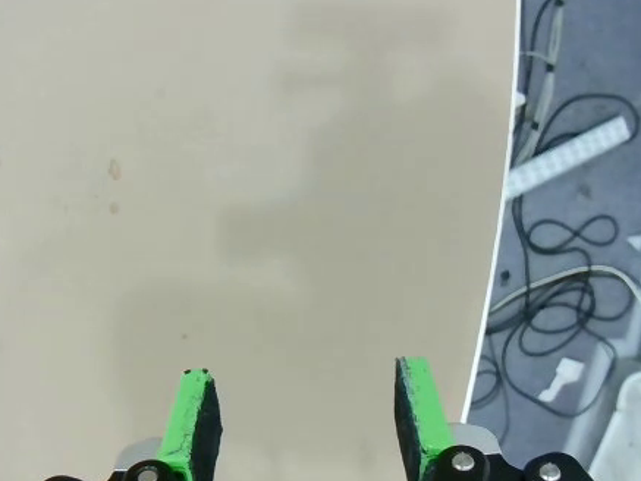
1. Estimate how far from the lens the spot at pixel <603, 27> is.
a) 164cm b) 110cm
b) 110cm
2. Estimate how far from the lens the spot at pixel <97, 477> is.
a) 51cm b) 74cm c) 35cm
c) 35cm
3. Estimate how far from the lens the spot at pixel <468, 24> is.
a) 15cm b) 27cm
b) 27cm
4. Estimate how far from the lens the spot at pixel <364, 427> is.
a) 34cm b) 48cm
a) 34cm
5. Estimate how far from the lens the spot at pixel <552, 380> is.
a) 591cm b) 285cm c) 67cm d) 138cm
d) 138cm
